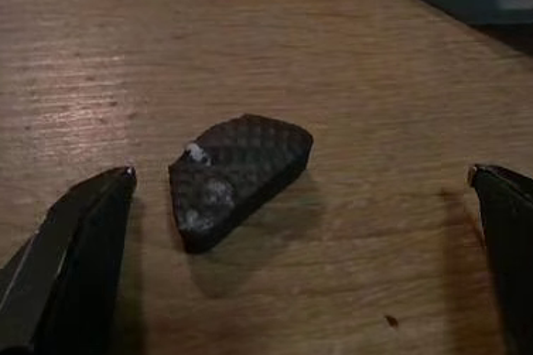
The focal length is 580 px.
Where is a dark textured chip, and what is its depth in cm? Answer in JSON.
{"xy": [236, 176], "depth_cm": 10.2}
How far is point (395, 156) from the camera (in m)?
0.122
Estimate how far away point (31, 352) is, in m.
0.064
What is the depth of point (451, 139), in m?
0.126
